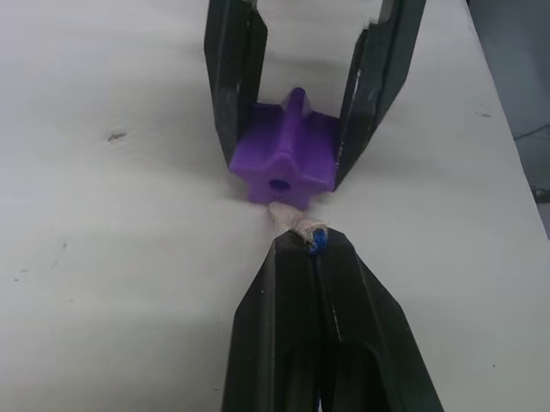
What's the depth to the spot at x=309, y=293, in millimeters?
65 millimeters
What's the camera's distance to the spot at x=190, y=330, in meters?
0.100 meters
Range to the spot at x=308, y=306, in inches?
2.5 inches
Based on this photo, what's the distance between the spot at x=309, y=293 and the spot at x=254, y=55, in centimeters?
8.1 centimeters
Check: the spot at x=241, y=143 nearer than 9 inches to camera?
Yes
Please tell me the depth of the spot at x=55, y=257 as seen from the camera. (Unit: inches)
4.4 inches
